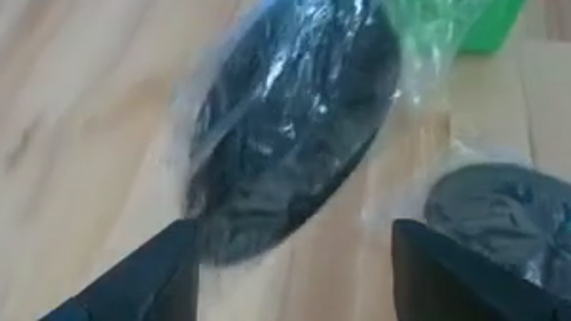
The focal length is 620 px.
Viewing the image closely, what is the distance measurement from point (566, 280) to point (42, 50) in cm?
36.9

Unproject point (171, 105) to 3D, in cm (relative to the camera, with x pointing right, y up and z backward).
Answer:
(-7.4, 3.6, -39.4)

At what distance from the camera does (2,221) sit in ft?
1.09

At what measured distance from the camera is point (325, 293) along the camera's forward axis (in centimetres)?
29.6

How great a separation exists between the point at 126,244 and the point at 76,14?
9.21 inches

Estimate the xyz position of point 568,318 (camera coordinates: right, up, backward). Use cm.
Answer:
(3.2, -1.8, -7.3)

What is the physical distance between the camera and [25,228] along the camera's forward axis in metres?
0.33

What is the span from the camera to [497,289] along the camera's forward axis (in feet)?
0.26

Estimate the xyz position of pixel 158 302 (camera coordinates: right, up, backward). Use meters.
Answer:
(-0.015, -0.017, -0.072)

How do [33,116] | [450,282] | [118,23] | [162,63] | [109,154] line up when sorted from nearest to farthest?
[450,282], [109,154], [33,116], [162,63], [118,23]

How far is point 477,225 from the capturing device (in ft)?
1.01

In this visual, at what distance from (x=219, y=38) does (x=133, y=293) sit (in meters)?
0.38

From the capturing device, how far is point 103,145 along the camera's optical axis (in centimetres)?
37.1

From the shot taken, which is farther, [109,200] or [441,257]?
[109,200]

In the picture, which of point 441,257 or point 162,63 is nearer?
point 441,257

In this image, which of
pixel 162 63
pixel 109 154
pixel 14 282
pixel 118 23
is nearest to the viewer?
pixel 14 282

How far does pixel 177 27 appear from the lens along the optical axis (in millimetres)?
453

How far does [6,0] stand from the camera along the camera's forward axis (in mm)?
490

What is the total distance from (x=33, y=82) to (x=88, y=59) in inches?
1.62

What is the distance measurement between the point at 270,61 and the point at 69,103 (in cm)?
30.0

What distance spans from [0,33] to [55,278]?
242 mm

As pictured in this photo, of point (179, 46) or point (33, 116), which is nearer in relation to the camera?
point (33, 116)

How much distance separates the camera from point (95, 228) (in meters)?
0.33
